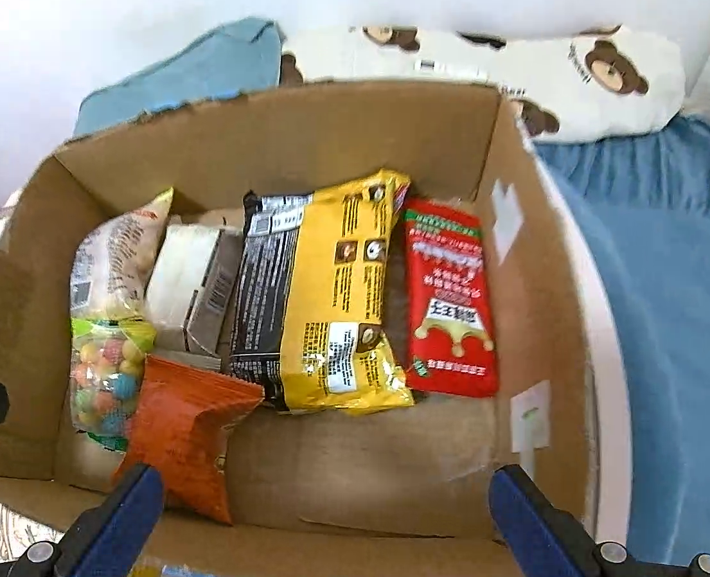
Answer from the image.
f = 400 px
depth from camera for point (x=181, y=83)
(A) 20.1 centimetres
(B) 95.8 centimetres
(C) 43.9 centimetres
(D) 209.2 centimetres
B
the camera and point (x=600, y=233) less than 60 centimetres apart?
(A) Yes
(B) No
A
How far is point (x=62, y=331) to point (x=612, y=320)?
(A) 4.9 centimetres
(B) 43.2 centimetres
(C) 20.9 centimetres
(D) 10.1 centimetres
B
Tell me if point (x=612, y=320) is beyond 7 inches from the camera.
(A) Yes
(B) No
A
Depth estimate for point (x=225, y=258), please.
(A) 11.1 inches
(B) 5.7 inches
A
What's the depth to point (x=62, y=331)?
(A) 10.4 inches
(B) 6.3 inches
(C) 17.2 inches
A
